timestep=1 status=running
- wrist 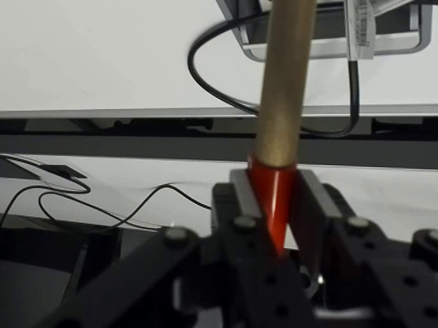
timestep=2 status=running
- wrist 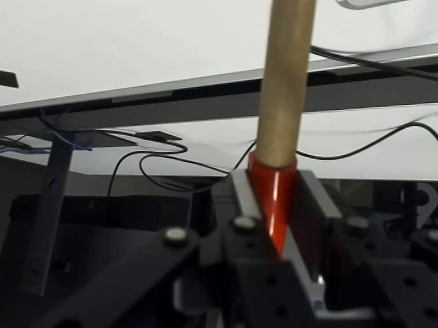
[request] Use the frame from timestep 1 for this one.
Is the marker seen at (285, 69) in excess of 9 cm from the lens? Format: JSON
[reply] {"estimate": true}
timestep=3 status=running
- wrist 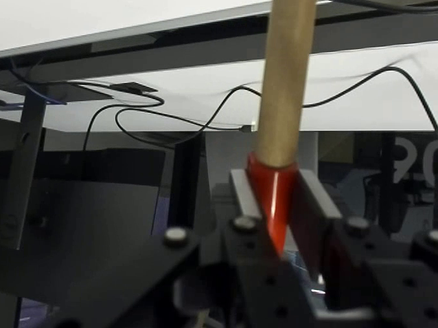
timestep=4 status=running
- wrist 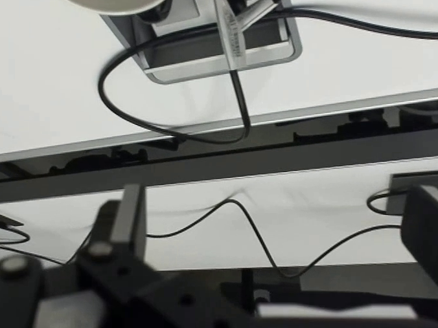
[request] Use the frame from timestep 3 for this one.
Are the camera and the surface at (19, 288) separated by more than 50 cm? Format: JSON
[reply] {"estimate": true}
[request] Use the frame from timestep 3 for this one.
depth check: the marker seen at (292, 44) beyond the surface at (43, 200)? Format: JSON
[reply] {"estimate": false}
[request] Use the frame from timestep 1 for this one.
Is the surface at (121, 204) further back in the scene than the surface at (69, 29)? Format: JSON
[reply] {"estimate": true}
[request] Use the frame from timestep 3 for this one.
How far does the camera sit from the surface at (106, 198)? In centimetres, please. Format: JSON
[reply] {"estimate_cm": 101.1}
